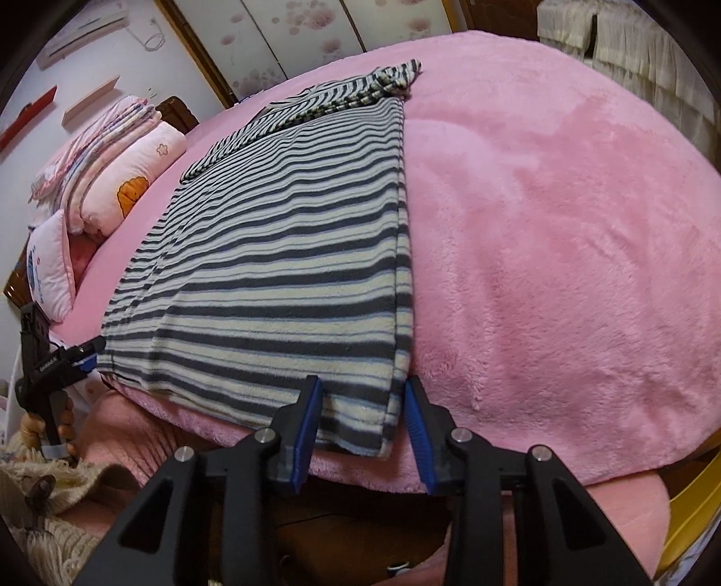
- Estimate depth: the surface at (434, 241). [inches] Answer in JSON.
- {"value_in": 5.3}
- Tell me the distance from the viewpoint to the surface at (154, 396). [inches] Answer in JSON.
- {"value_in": 6.8}
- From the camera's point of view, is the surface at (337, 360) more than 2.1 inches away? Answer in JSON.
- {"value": true}
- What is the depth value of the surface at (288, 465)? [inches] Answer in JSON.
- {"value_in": 2.6}
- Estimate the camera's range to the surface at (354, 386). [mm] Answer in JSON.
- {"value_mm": 114}
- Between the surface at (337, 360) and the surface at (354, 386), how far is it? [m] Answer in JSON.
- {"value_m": 0.015}
